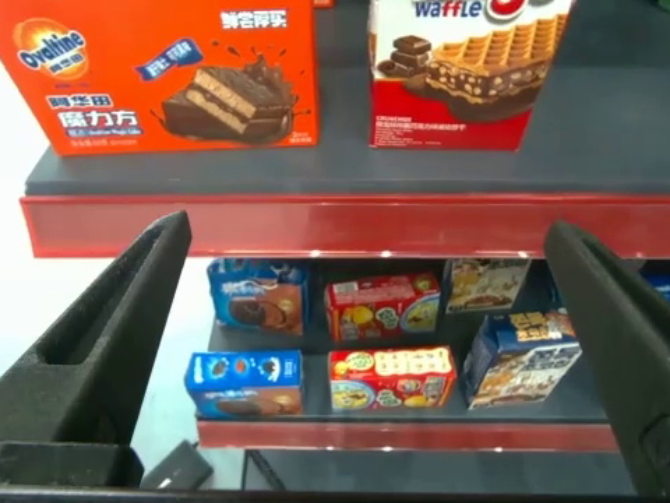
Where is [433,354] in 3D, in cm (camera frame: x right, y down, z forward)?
(11.3, 11.8, 52.5)

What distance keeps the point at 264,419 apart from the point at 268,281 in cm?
16.7

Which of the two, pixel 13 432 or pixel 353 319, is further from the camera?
pixel 353 319

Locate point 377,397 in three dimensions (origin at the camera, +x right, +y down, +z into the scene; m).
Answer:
(0.049, 0.170, 0.529)

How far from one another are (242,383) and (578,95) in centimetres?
41.5

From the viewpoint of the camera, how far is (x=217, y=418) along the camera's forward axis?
1.769 ft

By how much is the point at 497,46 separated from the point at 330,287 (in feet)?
1.28

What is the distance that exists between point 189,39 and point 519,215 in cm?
20.8

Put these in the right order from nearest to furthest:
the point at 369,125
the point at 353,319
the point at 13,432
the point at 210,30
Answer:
the point at 13,432
the point at 210,30
the point at 369,125
the point at 353,319

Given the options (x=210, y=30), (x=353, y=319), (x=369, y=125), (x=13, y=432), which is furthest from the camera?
(x=353, y=319)

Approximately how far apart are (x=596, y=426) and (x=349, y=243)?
453 mm

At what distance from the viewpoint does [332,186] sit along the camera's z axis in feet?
0.88

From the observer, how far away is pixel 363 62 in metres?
0.35

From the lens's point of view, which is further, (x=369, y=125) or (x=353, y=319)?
(x=353, y=319)

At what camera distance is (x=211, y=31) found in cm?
23.0

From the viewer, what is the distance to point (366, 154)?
0.931ft

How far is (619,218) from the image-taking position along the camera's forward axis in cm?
27.4

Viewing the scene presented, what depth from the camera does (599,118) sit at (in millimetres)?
316

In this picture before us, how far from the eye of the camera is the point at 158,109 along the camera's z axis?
26.2cm

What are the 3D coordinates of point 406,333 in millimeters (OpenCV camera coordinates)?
(96, 109, 610)

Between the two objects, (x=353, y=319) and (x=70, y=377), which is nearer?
(x=70, y=377)

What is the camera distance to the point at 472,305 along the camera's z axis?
635 millimetres

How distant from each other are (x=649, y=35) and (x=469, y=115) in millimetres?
262
